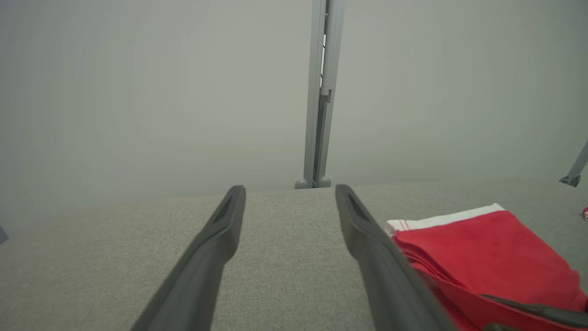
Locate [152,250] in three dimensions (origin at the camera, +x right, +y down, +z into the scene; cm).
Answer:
(-16.1, 8.8, 25.1)

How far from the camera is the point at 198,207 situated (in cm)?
33.9

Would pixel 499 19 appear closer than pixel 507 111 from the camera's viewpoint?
Yes

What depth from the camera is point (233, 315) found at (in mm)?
184

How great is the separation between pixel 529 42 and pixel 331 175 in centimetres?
67.2

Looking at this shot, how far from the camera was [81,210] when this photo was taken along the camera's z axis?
0.34 metres

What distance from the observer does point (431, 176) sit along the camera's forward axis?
763mm

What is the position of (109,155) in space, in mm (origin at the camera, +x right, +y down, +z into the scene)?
(-492, -47, 586)

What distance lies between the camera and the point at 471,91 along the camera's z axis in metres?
0.64

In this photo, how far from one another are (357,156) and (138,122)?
61.2cm

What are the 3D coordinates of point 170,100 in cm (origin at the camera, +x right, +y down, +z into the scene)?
(-30.5, -17.8, 54.9)

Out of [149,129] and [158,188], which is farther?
[158,188]

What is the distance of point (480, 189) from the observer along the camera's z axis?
41.6cm

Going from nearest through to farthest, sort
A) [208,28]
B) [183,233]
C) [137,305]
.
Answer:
[137,305]
[183,233]
[208,28]

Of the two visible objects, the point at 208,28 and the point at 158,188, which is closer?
the point at 208,28

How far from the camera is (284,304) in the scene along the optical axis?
0.19 metres

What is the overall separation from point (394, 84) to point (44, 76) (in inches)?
33.68

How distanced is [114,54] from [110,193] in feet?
1.23

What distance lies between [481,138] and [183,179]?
934mm

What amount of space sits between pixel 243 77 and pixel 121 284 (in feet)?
1.59

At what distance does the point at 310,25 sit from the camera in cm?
52.5

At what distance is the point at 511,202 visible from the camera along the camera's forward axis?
0.37 m

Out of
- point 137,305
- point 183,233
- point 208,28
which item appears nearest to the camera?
point 137,305
